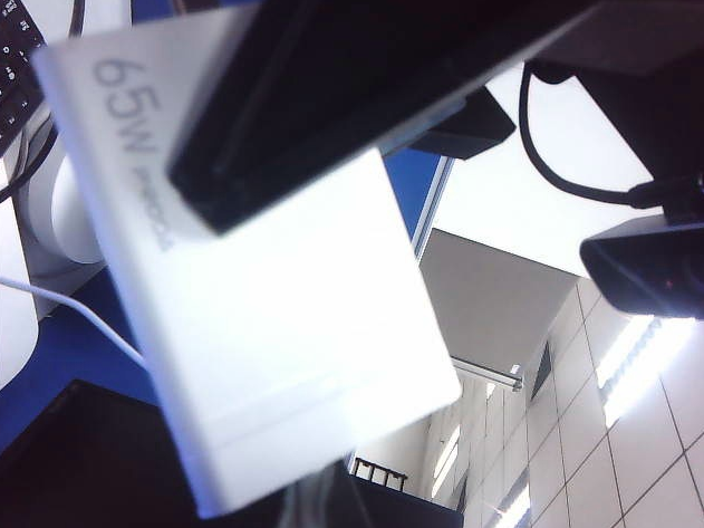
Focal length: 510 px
Of the two, pixel 389,504 and pixel 238,229, the one nearest the camera is pixel 238,229.
The actual distance between pixel 640,486 and pixel 416,227 is close to 3.36 metres.
Taking depth into account, pixel 422,192 and pixel 144,209 are 0.75 metres apart.
Looking at pixel 144,209 and pixel 416,227, the one further back is pixel 416,227.
